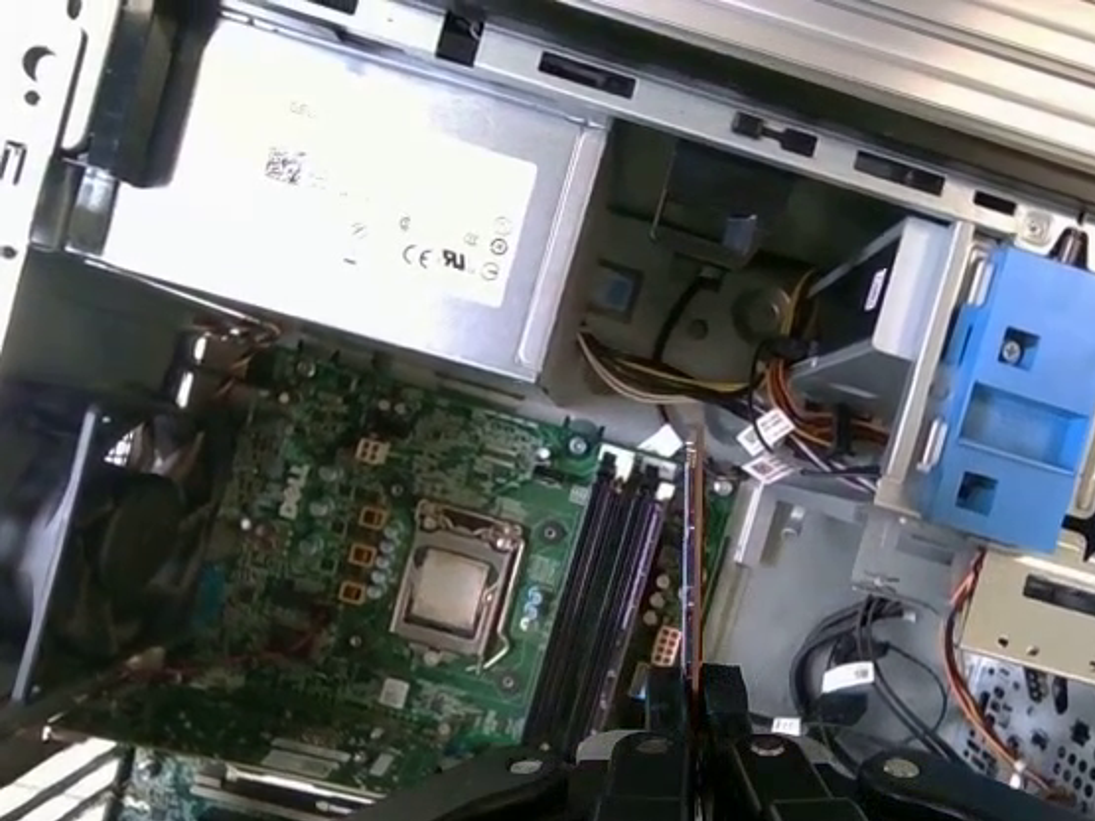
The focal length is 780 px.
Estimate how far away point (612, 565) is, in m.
0.367
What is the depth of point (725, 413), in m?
0.385
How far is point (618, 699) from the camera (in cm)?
37.1
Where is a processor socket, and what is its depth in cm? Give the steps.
Position in the image: (466, 553)
Edges: (443, 650), (473, 513)
Apparent span = √((473 − 443)² + (650 − 513)²) = 140 px
True span ≈ 6.7 cm
Distance = focal length × true span ÷ apparent span = 780 × 6.7 ÷ 140 = 37.3 cm
